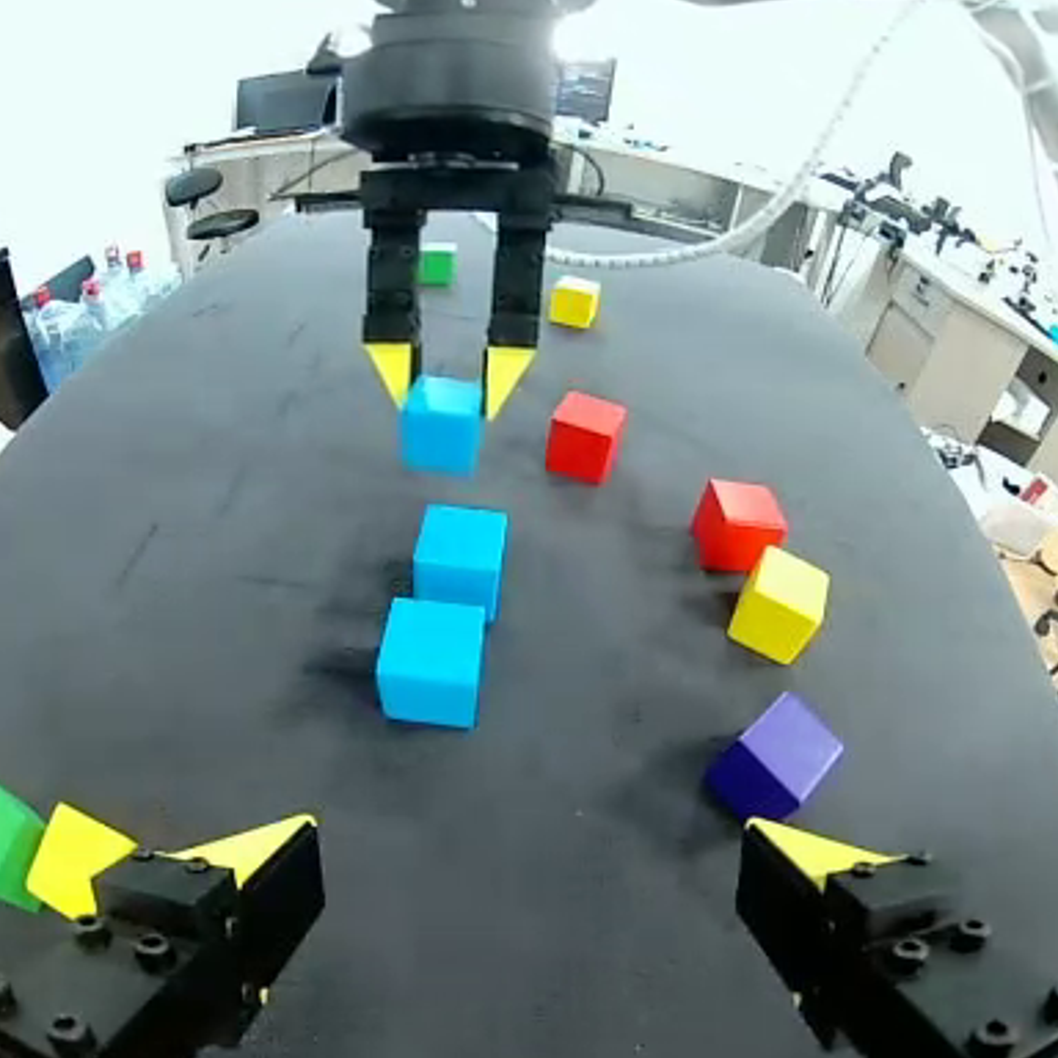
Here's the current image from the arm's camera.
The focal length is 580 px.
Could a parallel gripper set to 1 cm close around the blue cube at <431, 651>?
no
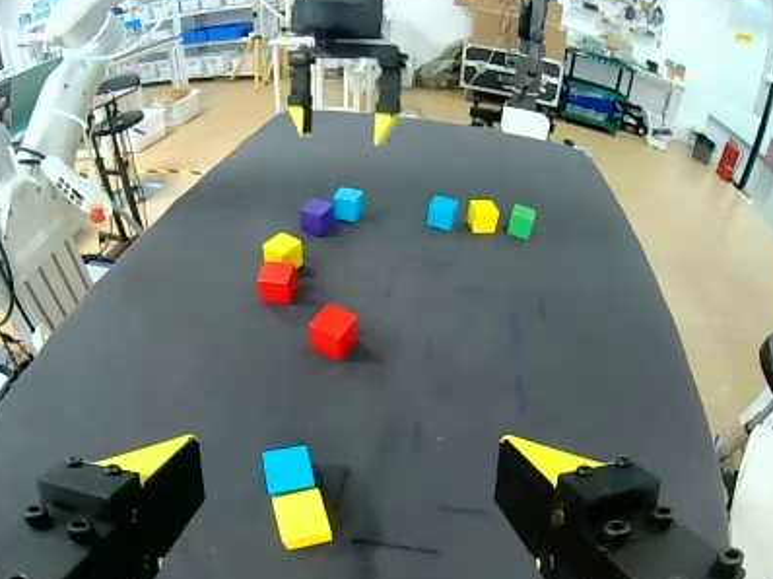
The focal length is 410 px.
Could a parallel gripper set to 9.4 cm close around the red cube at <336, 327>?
yes
